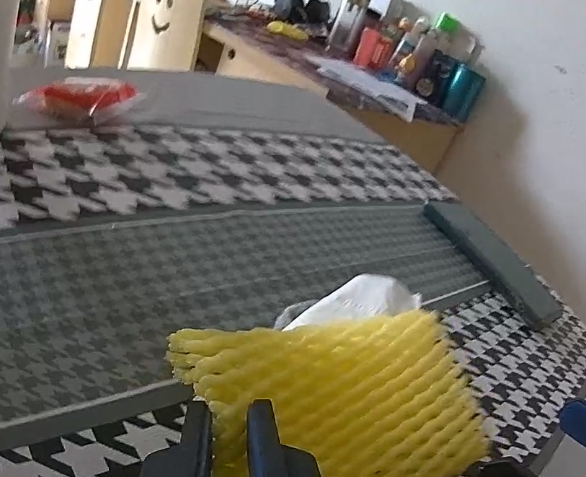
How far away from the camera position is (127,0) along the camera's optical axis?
4.940 feet

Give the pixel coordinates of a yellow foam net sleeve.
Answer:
(339, 411)

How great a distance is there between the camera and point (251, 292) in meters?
0.23

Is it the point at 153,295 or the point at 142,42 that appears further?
the point at 142,42

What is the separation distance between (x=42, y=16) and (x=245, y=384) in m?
2.77

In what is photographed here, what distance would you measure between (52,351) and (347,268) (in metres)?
0.19

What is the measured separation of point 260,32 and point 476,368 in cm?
98.2

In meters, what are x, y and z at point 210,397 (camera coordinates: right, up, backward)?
(-0.022, -0.043, -0.114)

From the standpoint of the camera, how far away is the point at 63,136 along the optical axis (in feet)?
0.96

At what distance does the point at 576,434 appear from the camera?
0.17 m

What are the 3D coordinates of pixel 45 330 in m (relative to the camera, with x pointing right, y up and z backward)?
(-0.102, -0.036, -0.160)

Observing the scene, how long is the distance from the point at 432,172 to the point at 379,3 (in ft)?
1.72

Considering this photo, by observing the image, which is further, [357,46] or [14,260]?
[357,46]

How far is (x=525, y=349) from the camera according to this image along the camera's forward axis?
0.996 feet

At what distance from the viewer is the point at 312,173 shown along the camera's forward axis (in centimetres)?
38.9

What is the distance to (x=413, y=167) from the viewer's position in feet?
1.77

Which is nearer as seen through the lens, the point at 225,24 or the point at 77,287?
the point at 77,287

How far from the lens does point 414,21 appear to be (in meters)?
1.19
